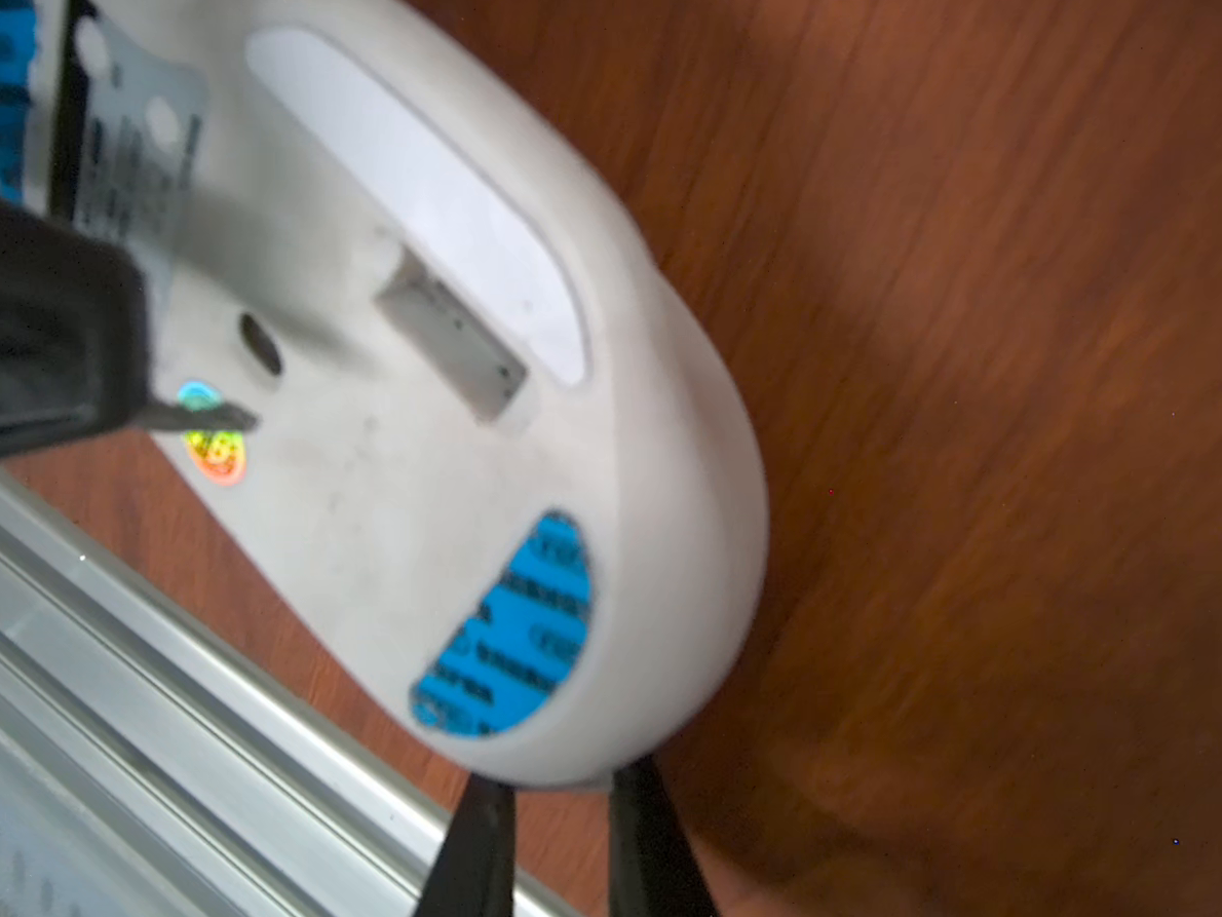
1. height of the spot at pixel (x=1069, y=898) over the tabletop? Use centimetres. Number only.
0.0
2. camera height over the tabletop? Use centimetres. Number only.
8.3
